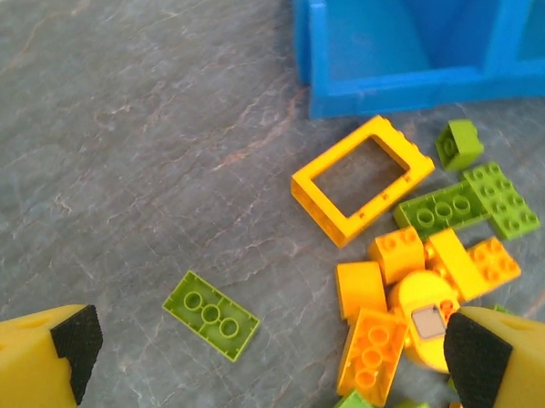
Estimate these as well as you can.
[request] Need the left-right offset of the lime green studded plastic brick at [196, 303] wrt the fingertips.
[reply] 5.4 cm to the left.
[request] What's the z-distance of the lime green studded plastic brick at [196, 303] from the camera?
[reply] 25.6 cm.
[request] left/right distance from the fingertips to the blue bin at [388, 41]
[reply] 12.2 cm to the right.
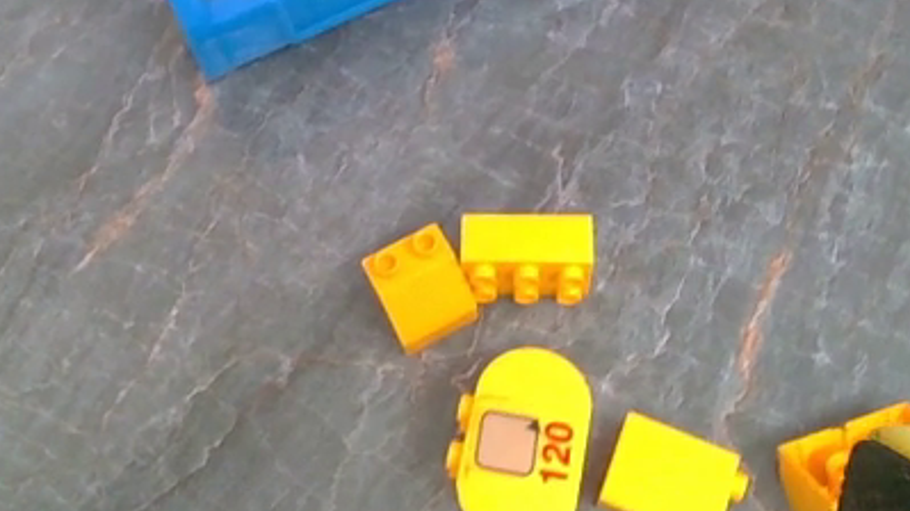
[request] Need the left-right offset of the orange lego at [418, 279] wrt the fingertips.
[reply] 0.4 cm to the right.
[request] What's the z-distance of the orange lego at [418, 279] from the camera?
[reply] 32.8 cm.
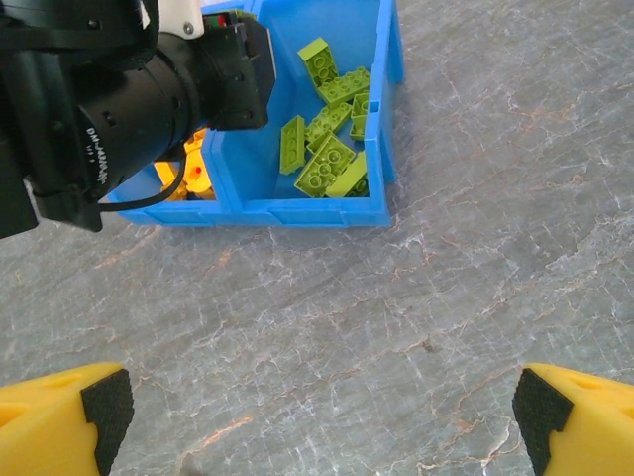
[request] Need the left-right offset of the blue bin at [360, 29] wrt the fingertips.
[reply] 4.3 cm to the right.
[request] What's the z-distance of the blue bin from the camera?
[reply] 42.6 cm.
